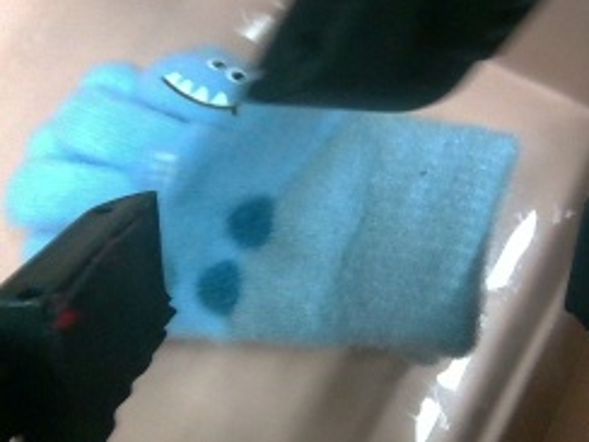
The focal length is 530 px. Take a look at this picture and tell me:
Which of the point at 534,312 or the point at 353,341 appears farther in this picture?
the point at 534,312

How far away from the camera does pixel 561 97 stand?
0.157m

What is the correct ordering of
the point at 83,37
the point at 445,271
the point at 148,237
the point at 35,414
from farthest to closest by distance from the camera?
the point at 83,37 > the point at 445,271 > the point at 148,237 > the point at 35,414

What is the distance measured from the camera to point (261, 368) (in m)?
0.154

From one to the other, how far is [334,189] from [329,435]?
0.071 m

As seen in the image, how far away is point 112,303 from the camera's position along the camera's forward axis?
8.0cm

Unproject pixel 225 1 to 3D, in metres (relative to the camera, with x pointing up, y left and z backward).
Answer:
(0.074, 0.023, -0.175)

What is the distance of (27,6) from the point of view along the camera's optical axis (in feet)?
0.598

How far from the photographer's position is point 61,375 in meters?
0.067

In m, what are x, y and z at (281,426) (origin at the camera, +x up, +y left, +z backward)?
(-0.059, 0.004, -0.151)

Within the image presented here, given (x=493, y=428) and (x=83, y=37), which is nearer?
(x=493, y=428)

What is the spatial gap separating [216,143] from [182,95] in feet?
0.059

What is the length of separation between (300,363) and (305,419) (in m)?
0.015

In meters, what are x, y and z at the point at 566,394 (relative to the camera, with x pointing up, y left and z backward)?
(-0.048, -0.075, -0.142)

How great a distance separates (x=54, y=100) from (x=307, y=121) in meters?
0.090

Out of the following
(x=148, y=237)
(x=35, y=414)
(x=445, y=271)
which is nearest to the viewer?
(x=35, y=414)

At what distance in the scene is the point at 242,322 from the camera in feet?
0.436

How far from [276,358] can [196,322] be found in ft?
0.099

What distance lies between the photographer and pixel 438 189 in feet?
0.406

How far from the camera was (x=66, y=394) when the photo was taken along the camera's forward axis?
68 mm

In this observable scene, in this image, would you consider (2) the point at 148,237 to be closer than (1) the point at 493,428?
Yes

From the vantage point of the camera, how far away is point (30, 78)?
7.00 inches

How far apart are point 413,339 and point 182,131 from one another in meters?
0.083
